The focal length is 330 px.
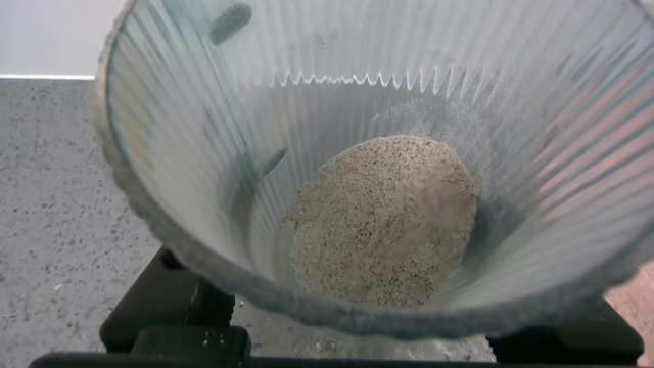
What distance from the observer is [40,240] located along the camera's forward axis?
226 millimetres

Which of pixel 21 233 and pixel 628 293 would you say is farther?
pixel 21 233

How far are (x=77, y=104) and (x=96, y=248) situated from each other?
155 millimetres

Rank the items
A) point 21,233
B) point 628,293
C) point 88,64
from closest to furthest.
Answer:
point 628,293 < point 21,233 < point 88,64

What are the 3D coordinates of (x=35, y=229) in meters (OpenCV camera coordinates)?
(-0.202, 0.033, 0.231)

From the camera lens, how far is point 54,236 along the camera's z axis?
0.744 ft

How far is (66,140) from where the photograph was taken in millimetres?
274

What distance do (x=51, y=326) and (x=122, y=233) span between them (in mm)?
64

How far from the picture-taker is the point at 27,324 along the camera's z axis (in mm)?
196

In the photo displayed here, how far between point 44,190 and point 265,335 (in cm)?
20.6

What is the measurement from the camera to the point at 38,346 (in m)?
0.189

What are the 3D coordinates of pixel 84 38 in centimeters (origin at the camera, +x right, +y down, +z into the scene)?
(-20.0, -12.2, 27.7)

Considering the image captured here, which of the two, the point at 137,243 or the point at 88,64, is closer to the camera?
the point at 137,243

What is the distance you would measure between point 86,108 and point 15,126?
6.0 centimetres

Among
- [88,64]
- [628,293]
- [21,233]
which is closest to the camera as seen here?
[628,293]

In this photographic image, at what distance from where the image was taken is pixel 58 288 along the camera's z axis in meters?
0.207

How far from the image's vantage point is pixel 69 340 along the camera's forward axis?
7.47 inches

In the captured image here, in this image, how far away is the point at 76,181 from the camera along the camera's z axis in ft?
0.825

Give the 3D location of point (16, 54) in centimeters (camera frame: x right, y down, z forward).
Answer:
(-27.7, -11.7, 29.9)

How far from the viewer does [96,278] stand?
210 millimetres

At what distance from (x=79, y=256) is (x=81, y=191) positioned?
0.177 ft
